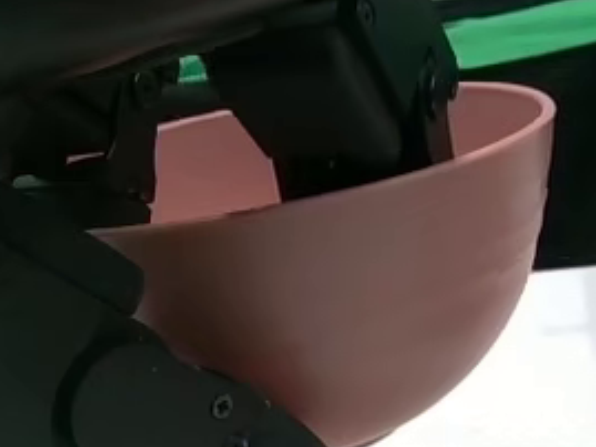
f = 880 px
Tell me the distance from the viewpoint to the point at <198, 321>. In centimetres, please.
12.7 centimetres
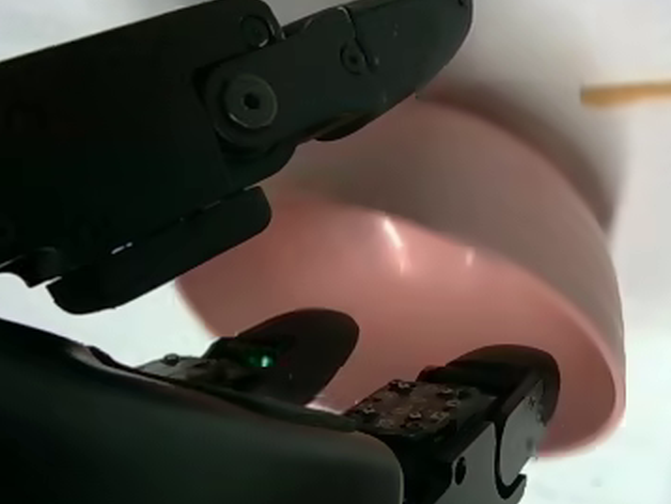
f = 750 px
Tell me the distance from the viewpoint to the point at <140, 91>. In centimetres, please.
8.3 centimetres
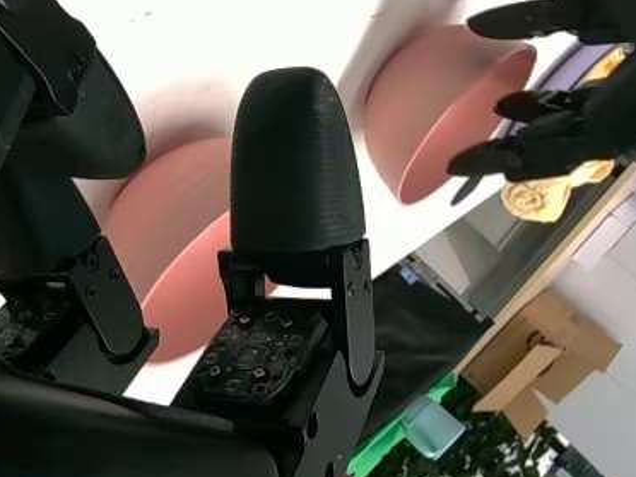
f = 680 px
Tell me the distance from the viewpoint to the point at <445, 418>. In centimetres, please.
113.5 centimetres
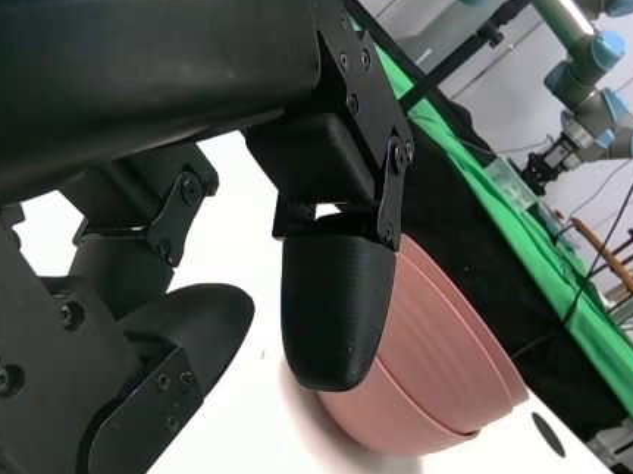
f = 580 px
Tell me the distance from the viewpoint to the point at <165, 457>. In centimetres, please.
22.5 centimetres
